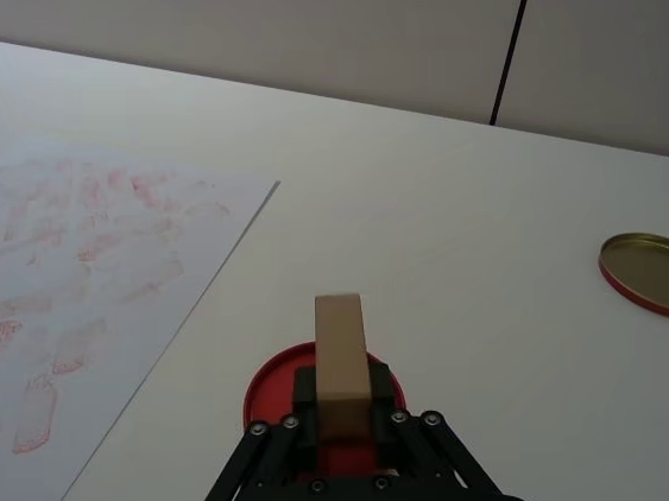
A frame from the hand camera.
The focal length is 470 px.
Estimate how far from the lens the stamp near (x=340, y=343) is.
0.16 m.
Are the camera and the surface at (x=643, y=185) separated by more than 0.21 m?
Yes.
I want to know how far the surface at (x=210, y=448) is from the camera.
0.17 m.
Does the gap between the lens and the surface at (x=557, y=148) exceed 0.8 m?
No.
